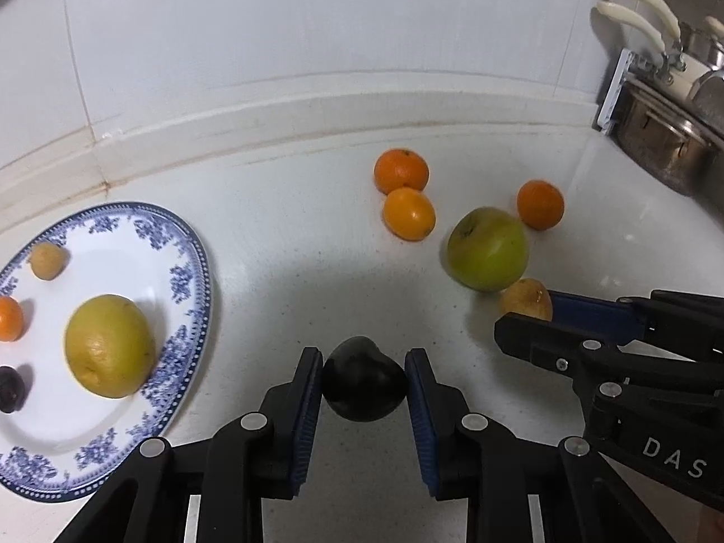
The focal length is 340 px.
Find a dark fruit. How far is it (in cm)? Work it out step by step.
Pixel: (362, 384)
Edge pixels: (330, 355), (392, 410)
Apparent size = √((392 - 330)² + (410 - 355)²) = 83 px
Actual size ≈ 2.8 cm
Distance = focal length × actual size / apparent size = 340 × 2.8 / 83 = 11.5 cm
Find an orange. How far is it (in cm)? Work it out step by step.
Pixel: (400, 167)
Edge pixels: (374, 173), (428, 167)
Apparent size = √((428 - 374)² + (173 - 167)²) = 54 px
Actual size ≈ 4.1 cm
Distance = focal length × actual size / apparent size = 340 × 4.1 / 54 = 25.8 cm
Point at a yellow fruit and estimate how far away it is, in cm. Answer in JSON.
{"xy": [110, 346], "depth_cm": 11.5}
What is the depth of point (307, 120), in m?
0.31
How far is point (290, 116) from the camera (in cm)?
29.8
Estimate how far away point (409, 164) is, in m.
0.24
